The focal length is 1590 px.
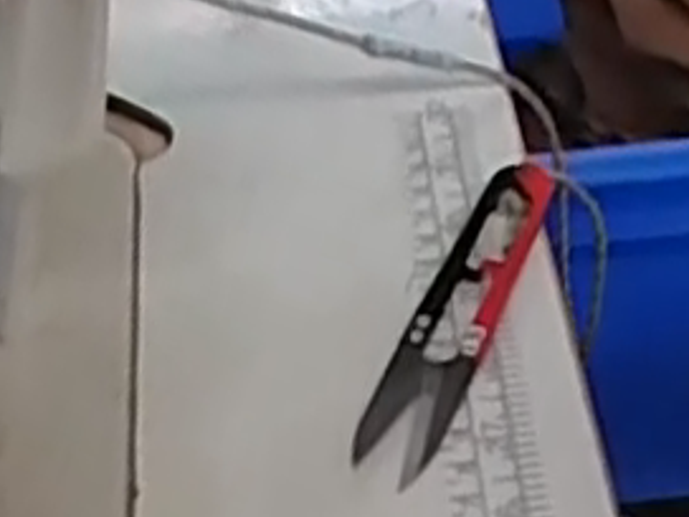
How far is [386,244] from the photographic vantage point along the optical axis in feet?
1.453

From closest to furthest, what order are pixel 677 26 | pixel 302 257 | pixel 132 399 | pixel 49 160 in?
pixel 49 160 < pixel 132 399 < pixel 302 257 < pixel 677 26

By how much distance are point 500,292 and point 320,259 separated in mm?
56

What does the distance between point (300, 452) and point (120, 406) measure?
4.8 cm

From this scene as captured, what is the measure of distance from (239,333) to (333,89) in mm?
92

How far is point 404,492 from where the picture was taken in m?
0.373

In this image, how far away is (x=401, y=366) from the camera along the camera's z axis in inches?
15.81

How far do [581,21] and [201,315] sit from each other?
0.322 metres

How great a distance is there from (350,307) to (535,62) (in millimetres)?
428

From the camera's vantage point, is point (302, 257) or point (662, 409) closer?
point (302, 257)

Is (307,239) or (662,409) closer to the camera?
(307,239)

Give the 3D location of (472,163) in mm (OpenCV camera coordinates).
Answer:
(37, -27, 459)

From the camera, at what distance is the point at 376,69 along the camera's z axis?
47.3cm

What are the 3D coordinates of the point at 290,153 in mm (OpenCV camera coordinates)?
(-16, -31, 473)

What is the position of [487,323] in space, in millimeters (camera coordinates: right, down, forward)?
(36, 16, 405)

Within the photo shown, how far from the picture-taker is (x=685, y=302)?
61.2 cm

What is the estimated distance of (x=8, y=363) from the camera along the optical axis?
15.79 inches

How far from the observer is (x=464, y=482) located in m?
0.376

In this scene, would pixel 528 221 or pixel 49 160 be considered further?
pixel 528 221

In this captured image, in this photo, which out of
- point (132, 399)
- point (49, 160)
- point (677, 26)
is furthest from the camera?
point (677, 26)

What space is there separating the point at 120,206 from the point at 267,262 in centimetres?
4.7

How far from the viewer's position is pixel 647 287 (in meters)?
0.604

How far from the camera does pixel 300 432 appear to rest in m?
0.397
